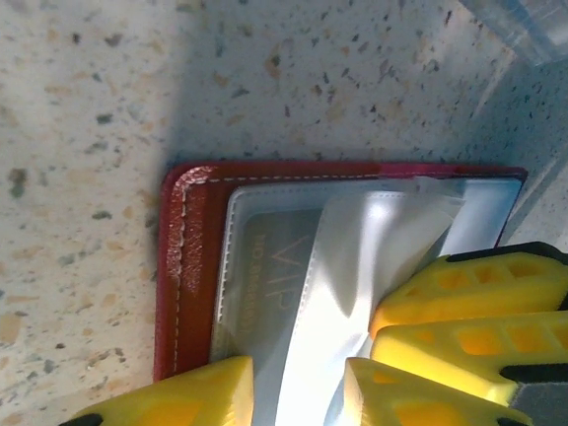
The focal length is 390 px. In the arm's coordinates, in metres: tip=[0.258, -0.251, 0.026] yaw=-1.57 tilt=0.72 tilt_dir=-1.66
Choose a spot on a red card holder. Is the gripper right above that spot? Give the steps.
Red card holder: at (197, 189)
Spot straight below the gripper: (270, 350)
Gap right in the picture ≈ -0.014 m
Gap up in the picture ≈ 0.049 m
Picture right, in the arm's axes = (cos(yaw), sin(yaw)) = (cos(-1.57), sin(-1.57)) = (0.001, -1.000)
Picture up, in the arm's axes = (-sin(yaw), cos(yaw)) = (1.000, 0.001)
Move = gap right × picture right + gap up × picture up = -0.014 × (0.001, -1.000) + 0.049 × (1.000, 0.001) = (0.049, 0.014) m
New position = tip + move = (0.258, -0.251) + (0.049, 0.014) = (0.307, -0.237) m
Length of the move = √(0.049² + 0.014²) = 0.051 m
Lined up (within 0.02 m)? 0.051 ≥ 0.02, so no
